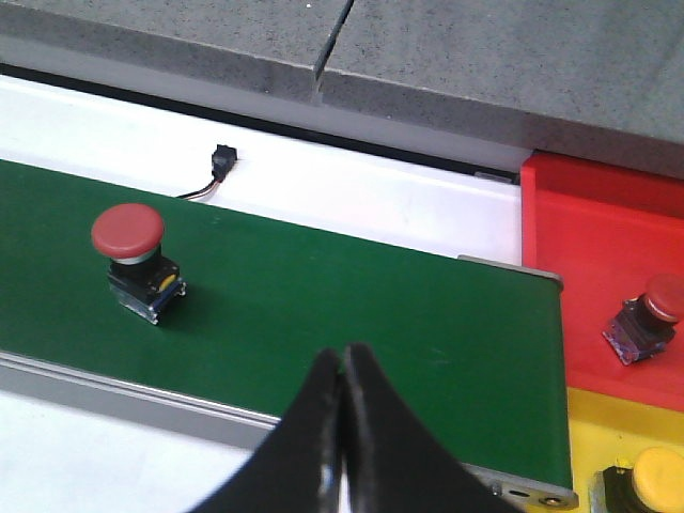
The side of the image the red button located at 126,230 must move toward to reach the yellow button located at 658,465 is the right.
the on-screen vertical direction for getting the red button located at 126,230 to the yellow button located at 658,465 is down
